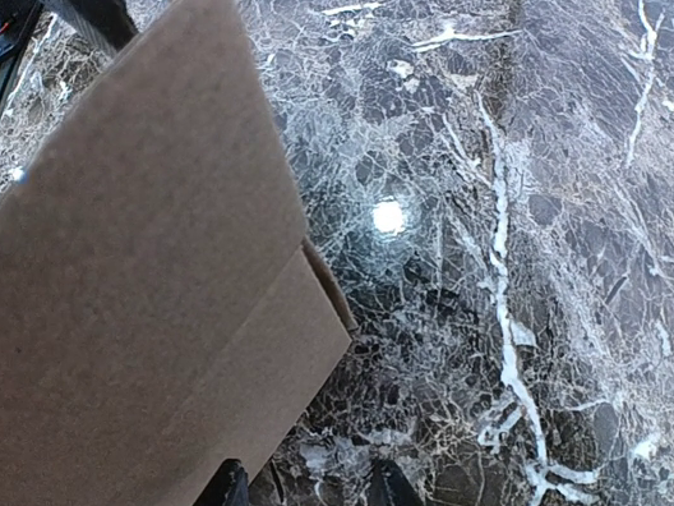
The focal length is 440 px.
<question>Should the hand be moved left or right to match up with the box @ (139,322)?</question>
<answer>left</answer>
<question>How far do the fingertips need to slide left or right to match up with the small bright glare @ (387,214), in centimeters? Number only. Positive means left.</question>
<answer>-3.5</answer>
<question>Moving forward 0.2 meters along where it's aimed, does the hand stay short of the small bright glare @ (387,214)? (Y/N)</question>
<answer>N</answer>
